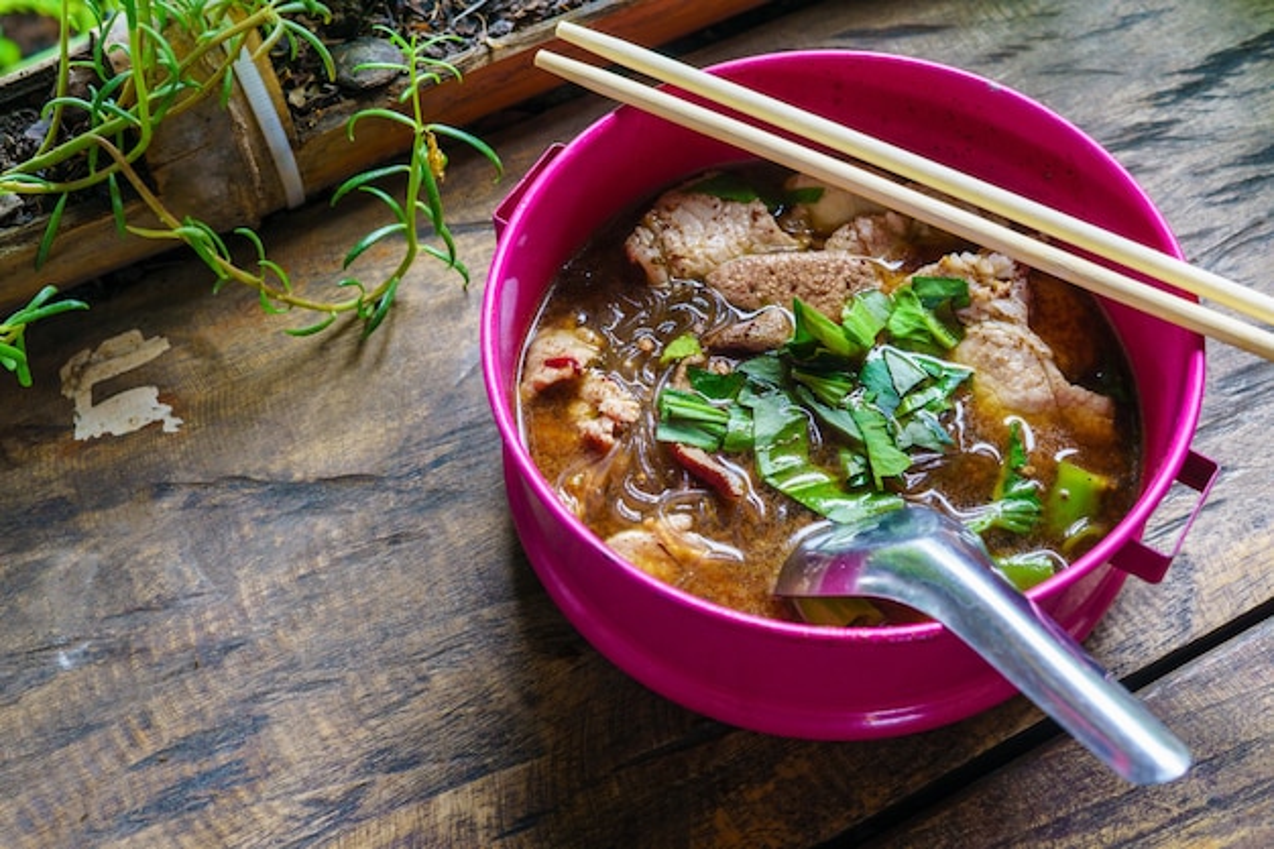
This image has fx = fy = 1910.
Q: Along whichever side is longest, how long is the sliced green vegetable near [1012, 493]? Use cm.
A: 2.5
Q: The green herb garnish near [825, 395] width? Use cm.
A: 5.2
Q: Length of the green herb garnish near [825, 395]? Use cm.
A: 7.6
Q: I'd like to know the distance between the green herb garnish near [825, 395] and the cooked meat slice near [794, 279]. Use cm.
A: 3.3
